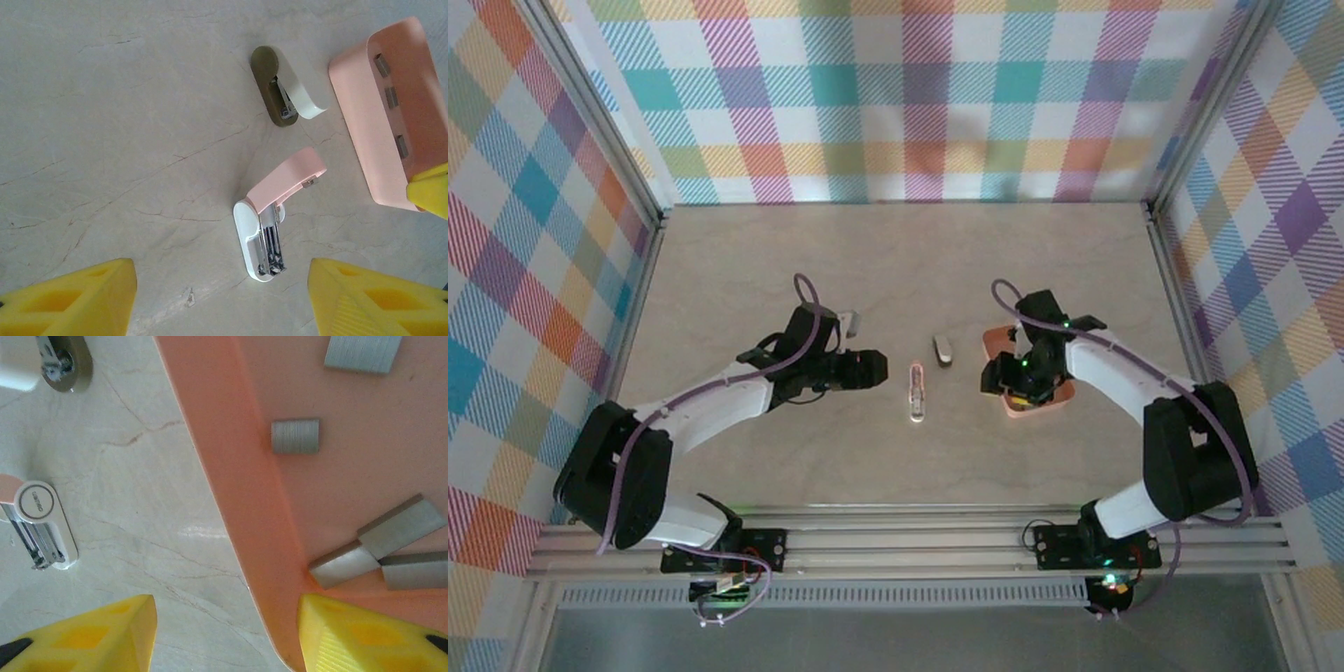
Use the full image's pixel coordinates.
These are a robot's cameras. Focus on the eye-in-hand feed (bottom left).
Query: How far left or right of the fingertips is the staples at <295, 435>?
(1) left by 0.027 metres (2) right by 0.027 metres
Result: 2
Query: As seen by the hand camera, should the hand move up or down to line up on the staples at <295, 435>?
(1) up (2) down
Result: 1
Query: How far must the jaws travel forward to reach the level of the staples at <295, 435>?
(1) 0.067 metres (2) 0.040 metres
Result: 2
